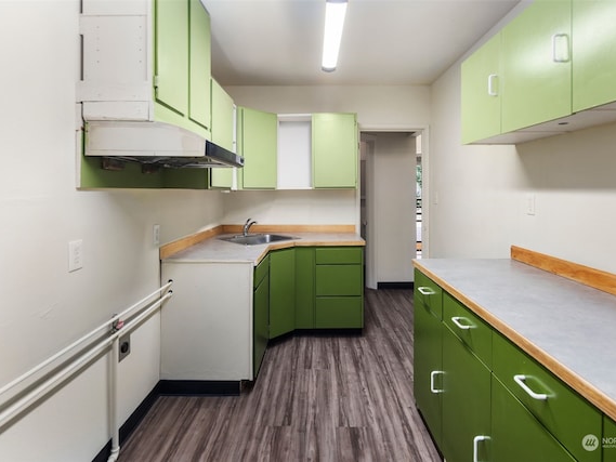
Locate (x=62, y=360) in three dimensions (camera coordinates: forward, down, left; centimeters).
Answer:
(142, 51, 96)

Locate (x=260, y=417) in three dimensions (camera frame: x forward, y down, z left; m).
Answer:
(2.09, 1.08, 0.28)

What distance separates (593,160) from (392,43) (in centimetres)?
182

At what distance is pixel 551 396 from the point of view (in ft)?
2.76

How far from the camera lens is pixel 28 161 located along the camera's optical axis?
48.3 inches

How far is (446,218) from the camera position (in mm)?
3382

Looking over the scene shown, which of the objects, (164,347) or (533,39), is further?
(164,347)

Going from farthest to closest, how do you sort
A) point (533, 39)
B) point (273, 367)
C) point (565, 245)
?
1. point (273, 367)
2. point (565, 245)
3. point (533, 39)

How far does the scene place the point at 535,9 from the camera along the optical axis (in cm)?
136

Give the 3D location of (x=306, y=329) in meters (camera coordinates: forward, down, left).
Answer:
(3.32, 0.91, 0.01)

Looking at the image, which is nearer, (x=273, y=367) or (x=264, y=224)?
(x=273, y=367)

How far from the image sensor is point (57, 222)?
4.50ft

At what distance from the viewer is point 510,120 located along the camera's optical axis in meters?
1.57

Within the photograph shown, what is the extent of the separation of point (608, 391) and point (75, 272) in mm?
1741

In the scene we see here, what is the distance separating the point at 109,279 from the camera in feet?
5.69

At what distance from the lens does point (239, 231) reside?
3.91m

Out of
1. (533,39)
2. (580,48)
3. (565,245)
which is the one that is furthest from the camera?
(565,245)

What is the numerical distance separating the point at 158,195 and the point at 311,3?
5.03ft

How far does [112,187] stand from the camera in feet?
5.52

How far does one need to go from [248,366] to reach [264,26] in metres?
2.34

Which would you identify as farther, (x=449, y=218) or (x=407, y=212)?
(x=407, y=212)

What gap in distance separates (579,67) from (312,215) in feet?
9.60

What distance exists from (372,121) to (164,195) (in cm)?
242
